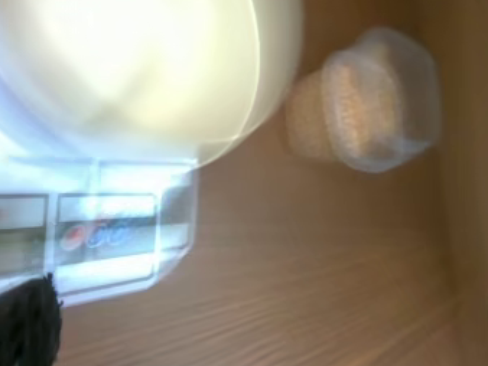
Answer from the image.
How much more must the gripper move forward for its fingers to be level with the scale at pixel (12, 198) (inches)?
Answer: around 4.9 in
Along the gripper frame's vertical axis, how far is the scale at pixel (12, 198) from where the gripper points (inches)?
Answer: down 2.2 in
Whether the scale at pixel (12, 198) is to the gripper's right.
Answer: no
